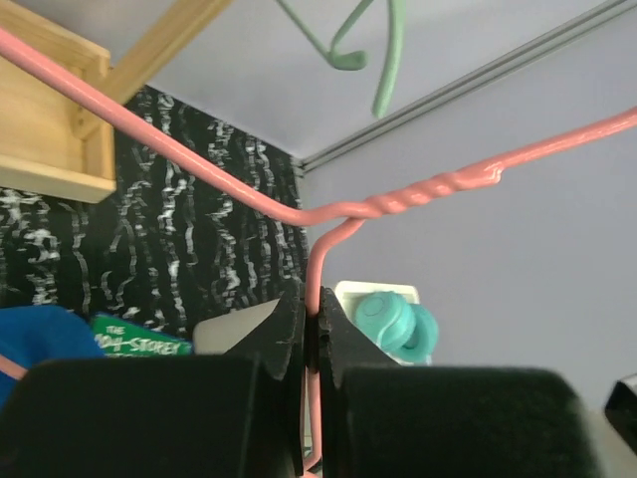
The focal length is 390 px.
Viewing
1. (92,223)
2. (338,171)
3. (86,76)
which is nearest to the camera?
(92,223)

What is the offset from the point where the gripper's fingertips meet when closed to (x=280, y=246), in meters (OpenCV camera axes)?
(-0.088, -0.011, 0.726)

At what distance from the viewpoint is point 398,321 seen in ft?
1.705

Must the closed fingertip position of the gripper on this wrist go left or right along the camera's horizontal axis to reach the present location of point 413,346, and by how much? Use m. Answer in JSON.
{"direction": "right", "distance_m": 0.146}

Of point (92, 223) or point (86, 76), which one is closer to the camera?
point (92, 223)

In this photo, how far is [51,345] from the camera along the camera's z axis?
427mm

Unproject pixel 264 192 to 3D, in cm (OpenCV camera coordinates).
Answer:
(-12.7, -11.4, 88.8)

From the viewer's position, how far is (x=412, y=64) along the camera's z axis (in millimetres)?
795

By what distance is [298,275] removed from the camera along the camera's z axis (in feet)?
2.946

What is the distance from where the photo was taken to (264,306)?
551 millimetres

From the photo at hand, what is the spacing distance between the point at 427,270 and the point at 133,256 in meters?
0.609

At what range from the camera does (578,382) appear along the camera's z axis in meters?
0.707

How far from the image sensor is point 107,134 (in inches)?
21.42

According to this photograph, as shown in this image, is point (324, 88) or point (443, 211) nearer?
point (324, 88)

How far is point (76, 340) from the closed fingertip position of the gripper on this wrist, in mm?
410

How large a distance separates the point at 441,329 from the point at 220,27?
0.725 metres

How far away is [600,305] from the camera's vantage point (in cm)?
70.0

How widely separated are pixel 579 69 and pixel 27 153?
0.952m

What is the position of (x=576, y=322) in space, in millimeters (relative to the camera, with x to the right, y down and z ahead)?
(480, 149, 717)

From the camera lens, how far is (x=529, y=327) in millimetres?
760

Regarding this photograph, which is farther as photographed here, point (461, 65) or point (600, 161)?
point (461, 65)

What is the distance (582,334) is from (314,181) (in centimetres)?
71.9

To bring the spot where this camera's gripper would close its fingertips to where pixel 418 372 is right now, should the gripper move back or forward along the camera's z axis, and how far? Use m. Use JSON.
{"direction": "back", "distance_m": 0.116}

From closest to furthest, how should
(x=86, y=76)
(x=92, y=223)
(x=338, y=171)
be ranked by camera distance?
(x=92, y=223), (x=86, y=76), (x=338, y=171)

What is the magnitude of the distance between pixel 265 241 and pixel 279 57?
36.4 cm

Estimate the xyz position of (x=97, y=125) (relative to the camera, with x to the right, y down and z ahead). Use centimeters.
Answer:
(-31.3, -16.4, 53.9)

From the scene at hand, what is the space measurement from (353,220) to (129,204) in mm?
576
